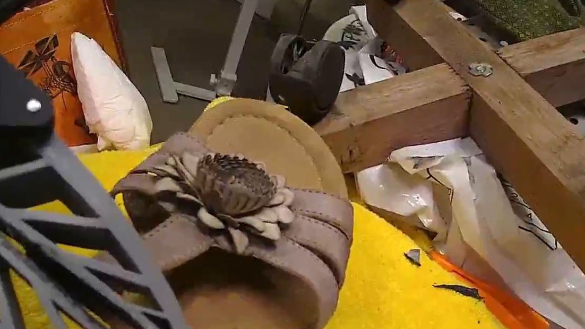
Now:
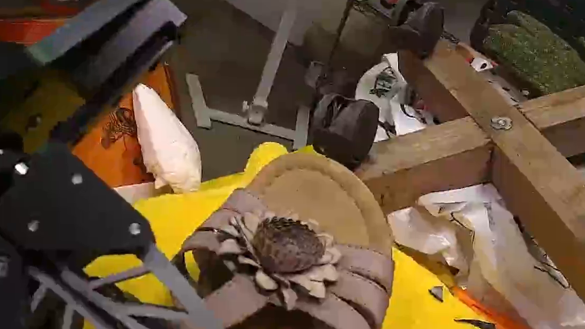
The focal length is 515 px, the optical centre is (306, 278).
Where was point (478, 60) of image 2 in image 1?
[452, 14]
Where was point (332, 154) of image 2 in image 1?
[291, 104]
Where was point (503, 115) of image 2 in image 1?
[481, 61]
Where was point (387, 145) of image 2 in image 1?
[354, 95]
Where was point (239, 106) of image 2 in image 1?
[206, 80]
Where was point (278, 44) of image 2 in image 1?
[245, 15]
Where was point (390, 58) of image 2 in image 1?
[359, 10]
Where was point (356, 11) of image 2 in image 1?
out of view
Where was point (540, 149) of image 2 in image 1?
[523, 95]
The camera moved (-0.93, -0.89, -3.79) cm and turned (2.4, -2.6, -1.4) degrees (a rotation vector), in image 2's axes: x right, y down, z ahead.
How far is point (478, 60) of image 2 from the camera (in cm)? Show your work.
Same point in image 1: (452, 14)
Lens distortion: too large to triangulate
Estimated depth ≈ 50.5 cm
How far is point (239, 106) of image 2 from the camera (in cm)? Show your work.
Same point in image 1: (206, 80)
Lens distortion: small
With the camera's turn undone = (206, 80) rotated by (-2.4, 2.6, 1.4) degrees = (236, 104)
Shift in x = 236 − 239 = -3 px, too small to triangulate
Estimated depth ≈ 238.9 cm
